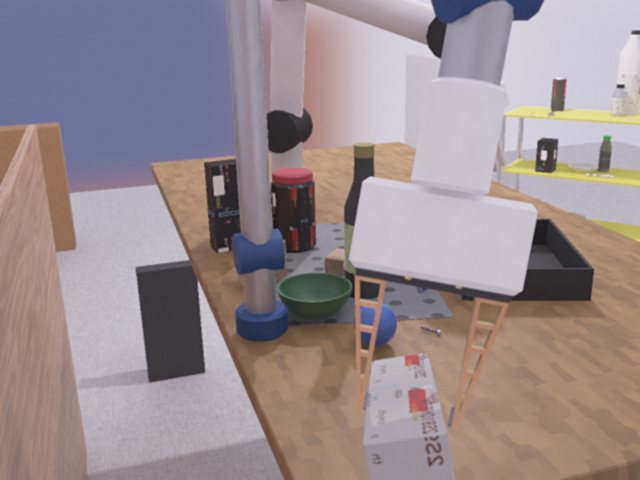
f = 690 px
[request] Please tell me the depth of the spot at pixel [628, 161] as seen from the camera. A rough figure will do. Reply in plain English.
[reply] From where the picture was taken, the spot at pixel [628, 161] is about 595 cm away.
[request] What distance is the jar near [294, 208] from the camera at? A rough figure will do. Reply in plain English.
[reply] From the viewpoint of this photo, the jar near [294, 208] is 121 cm away.
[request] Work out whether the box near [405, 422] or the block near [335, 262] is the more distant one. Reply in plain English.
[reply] For the box near [405, 422] versus the block near [335, 262], the deeper object is the block.
